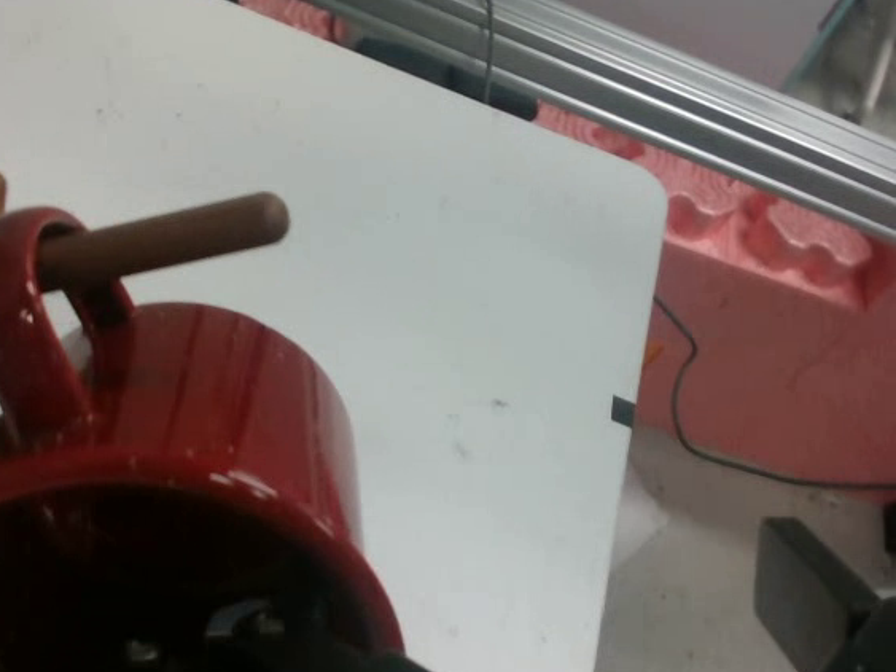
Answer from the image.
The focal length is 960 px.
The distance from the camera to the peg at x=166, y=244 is 16.6 centimeters.
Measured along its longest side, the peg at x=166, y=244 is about 4.6 centimeters.
